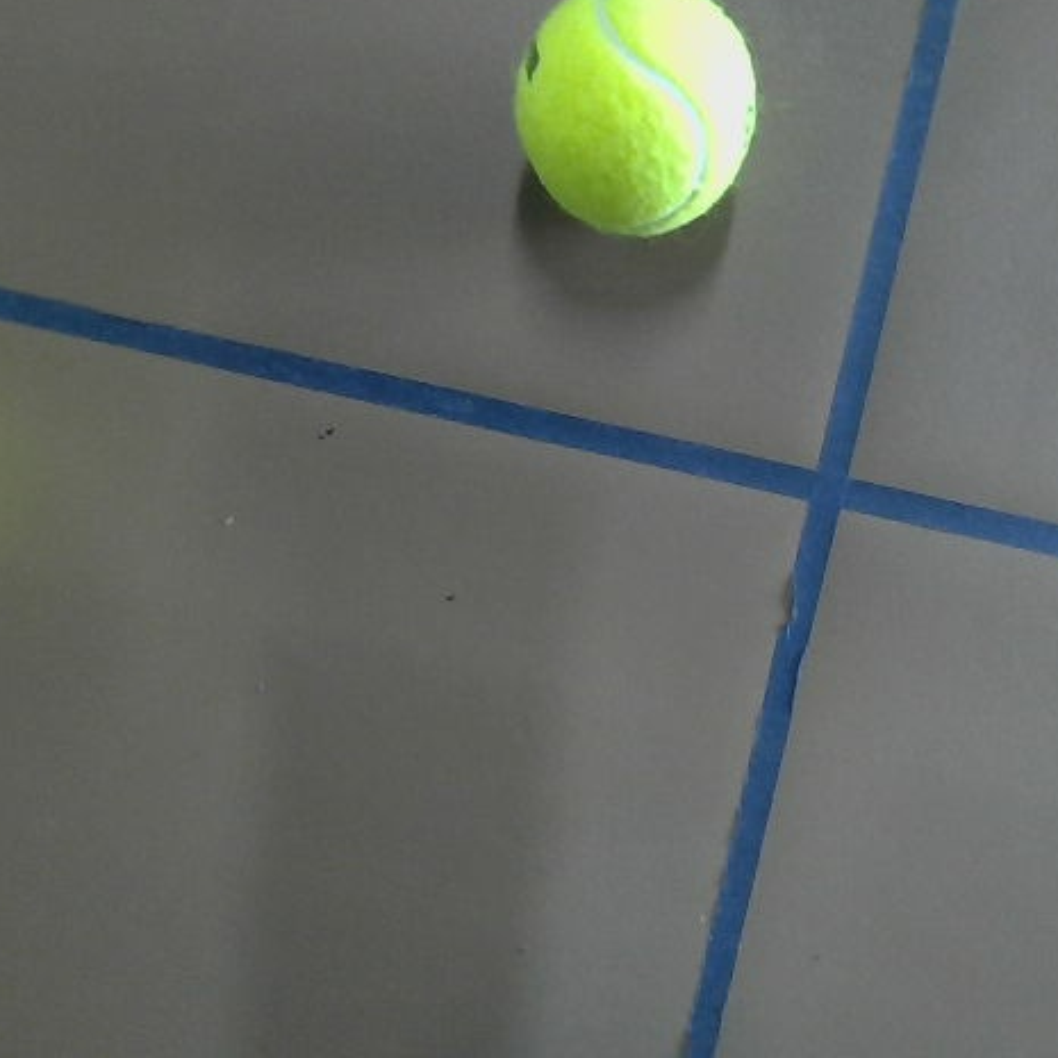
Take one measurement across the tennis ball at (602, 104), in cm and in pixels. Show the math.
Actual size ≈ 6.5 cm
Opposite edges: (515, 104), (754, 104)
Size in pixels = 754 - 515 = 239 px
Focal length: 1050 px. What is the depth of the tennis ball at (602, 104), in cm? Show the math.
Depth = focal length × actual size / size in pixels = 1050 × 6.5 / 239 = 28.6 cm
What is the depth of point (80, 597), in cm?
34.0
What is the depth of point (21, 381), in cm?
33.8
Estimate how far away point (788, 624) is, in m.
0.338
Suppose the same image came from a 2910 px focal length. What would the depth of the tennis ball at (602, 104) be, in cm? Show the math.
Depth = focal length × actual size / size in pixels = 2910 × 6.5 / 239 = 79.1 cm
